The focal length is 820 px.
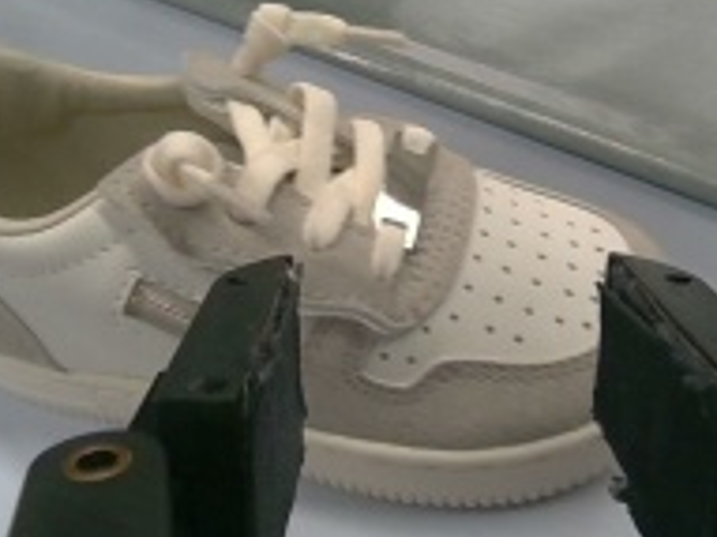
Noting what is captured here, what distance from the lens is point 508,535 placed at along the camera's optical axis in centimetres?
16.1

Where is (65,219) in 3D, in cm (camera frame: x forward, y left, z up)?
(14.7, 5.2, 0.9)

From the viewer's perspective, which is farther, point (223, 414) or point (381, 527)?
point (381, 527)

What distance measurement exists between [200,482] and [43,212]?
0.400ft

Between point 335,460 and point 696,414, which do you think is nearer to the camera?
point 696,414

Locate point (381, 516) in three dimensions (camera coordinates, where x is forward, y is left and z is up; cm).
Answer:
(16.5, -0.5, -5.0)

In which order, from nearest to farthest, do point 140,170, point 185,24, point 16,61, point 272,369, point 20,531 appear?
1. point 20,531
2. point 272,369
3. point 140,170
4. point 16,61
5. point 185,24

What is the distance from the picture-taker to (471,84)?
10.27 inches

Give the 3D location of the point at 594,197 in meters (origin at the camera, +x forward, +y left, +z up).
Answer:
(0.228, -0.067, 0.020)

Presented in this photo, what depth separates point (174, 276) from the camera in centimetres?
14.7

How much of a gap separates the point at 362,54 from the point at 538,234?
0.137 m

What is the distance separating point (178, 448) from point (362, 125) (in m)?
0.105

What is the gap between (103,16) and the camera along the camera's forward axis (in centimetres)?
31.3

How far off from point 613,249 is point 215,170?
3.23 inches

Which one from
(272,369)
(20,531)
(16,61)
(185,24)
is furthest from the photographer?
(185,24)

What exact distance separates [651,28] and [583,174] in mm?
82

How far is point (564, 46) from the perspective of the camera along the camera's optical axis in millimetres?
277

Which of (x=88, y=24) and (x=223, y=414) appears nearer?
(x=223, y=414)

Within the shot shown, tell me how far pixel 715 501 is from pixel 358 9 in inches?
10.22

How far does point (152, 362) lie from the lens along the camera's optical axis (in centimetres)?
15.9

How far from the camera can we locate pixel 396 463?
0.153 meters

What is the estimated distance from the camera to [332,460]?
6.23 inches

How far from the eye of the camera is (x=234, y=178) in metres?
0.141
